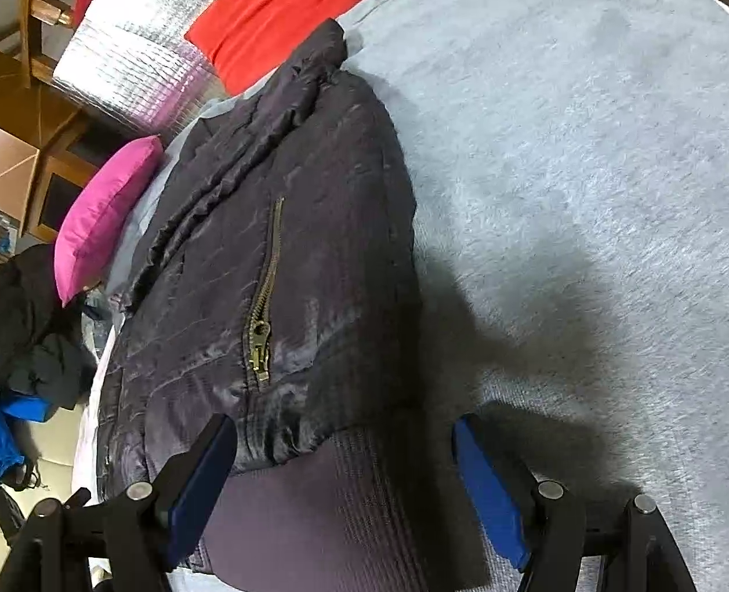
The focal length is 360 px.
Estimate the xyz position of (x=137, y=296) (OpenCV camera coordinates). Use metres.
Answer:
(-0.314, -0.004, 0.427)

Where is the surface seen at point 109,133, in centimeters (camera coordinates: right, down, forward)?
(-84.8, -57.6, 89.8)

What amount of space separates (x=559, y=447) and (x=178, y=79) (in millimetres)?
1207

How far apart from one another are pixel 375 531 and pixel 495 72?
0.25 m

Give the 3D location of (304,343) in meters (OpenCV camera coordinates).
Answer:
(-0.027, 0.022, 0.162)

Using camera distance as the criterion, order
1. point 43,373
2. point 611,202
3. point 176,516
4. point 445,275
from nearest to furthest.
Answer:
point 176,516, point 611,202, point 445,275, point 43,373

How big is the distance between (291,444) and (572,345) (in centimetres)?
12.0

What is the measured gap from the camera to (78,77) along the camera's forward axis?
69.6 centimetres

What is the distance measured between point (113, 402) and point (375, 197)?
1.448 ft

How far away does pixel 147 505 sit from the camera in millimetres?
61

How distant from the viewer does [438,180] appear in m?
0.19

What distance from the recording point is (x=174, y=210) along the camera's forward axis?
1.225 feet

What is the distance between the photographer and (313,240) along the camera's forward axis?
0.19 metres

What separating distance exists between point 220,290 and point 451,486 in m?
0.21

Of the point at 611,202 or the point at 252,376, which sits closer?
the point at 611,202

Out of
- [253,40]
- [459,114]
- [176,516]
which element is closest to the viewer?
[176,516]

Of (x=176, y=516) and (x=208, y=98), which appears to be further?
(x=208, y=98)

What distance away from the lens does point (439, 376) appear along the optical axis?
0.14 m

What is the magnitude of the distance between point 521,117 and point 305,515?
0.22m

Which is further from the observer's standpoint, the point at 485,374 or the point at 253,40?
the point at 253,40

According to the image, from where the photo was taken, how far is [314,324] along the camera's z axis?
16.1cm

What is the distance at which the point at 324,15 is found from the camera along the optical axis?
622 millimetres

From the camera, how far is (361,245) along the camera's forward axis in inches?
6.53
